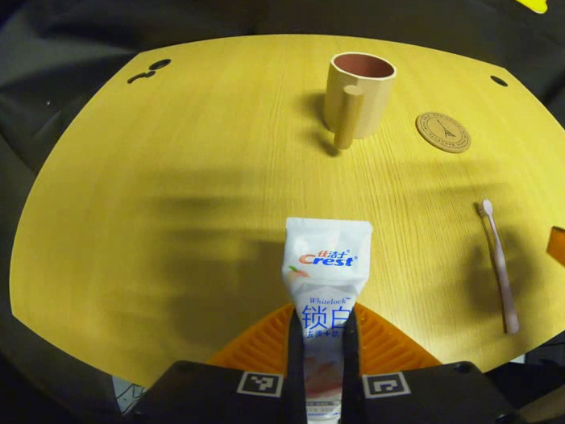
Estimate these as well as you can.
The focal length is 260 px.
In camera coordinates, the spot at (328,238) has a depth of 13.4 cm.
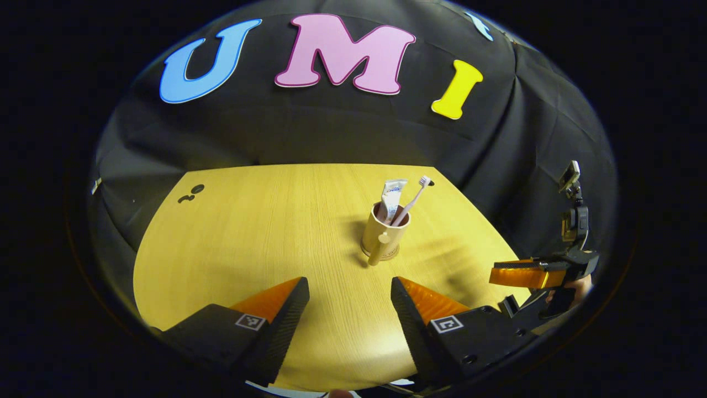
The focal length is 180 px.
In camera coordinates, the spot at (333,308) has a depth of 25.5 cm.
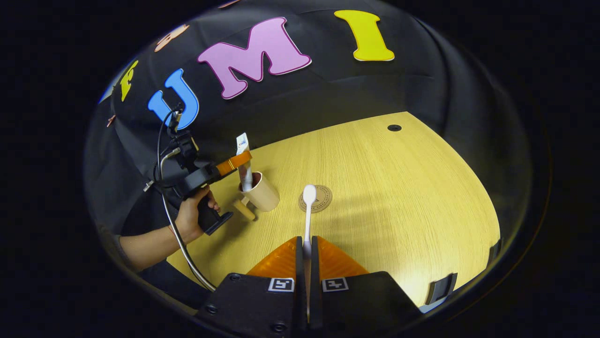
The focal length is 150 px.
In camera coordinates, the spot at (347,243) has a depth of 25.9 cm.
